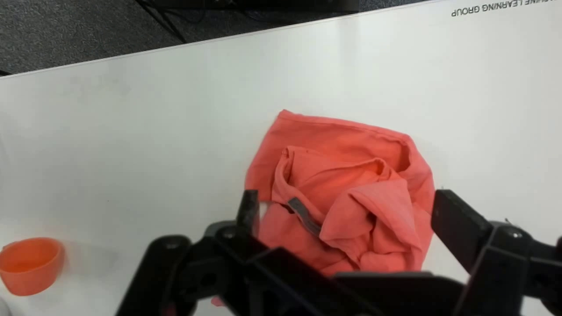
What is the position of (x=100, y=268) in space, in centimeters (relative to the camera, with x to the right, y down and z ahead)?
(-22.4, 13.4, 39.7)

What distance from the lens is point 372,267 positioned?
0.974 ft

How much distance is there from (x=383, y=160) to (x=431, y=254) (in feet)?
0.49

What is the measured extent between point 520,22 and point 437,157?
16.4cm

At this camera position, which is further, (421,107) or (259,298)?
(421,107)

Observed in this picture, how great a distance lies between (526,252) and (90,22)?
4.208ft

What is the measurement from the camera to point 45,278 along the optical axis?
364 millimetres

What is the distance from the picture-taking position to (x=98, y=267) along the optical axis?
0.40m

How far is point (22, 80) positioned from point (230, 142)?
0.23 meters

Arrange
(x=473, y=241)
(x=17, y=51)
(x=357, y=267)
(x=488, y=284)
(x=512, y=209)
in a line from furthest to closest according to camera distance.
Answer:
(x=17, y=51) > (x=512, y=209) > (x=357, y=267) > (x=473, y=241) > (x=488, y=284)

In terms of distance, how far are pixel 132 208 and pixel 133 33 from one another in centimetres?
89.1

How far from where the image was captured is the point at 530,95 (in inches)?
14.09

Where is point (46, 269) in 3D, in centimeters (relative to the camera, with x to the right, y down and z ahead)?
(-26.5, 12.4, 36.2)

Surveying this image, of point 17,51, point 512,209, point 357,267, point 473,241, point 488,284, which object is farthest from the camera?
point 17,51

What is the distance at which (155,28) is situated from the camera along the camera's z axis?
3.491ft

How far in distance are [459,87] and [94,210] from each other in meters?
0.44

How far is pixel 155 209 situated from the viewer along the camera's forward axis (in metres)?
0.38

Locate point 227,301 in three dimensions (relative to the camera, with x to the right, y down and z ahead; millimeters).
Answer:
(-19, 50, 113)

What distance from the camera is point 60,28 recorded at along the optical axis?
3.485 ft

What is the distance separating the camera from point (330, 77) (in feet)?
1.15

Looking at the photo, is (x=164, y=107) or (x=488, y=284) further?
(x=164, y=107)

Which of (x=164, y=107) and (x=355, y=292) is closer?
(x=355, y=292)

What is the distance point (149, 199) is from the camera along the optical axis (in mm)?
378
